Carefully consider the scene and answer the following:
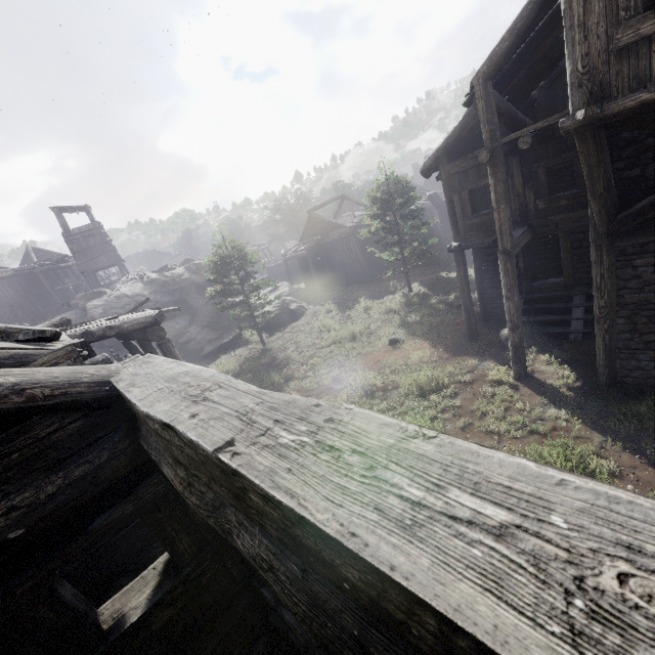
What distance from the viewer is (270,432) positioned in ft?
3.69

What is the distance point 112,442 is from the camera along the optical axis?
8.87ft

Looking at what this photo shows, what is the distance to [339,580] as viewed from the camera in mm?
909

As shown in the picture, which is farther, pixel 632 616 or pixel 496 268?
pixel 496 268

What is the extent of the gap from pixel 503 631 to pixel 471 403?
36.6 ft

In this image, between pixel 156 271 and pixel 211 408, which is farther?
pixel 156 271

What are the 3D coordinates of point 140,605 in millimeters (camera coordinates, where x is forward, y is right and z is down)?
(3156, -1800, 2678)

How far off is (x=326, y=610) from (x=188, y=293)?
1095 inches

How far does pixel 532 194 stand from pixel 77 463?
1301 centimetres

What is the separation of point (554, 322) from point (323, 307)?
16.3 m

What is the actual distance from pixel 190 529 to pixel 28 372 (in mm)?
2183

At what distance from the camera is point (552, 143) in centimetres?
983

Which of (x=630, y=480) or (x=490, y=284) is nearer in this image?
(x=630, y=480)

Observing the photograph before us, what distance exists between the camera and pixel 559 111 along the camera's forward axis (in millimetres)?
12758

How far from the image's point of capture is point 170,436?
4.99 feet

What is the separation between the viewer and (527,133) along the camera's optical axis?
7.93 meters

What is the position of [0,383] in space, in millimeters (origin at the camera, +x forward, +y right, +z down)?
(2232, -2229, 380)

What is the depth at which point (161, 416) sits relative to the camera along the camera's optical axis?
1.49 metres

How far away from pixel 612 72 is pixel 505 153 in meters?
4.39

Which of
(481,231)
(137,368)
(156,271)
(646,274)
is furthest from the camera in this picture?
(156,271)

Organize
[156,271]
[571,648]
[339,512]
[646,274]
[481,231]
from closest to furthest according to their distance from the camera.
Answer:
[571,648]
[339,512]
[646,274]
[481,231]
[156,271]

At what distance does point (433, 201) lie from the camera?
27578 millimetres

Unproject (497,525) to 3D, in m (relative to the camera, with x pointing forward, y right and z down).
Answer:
(0.64, 0.33, 0.39)
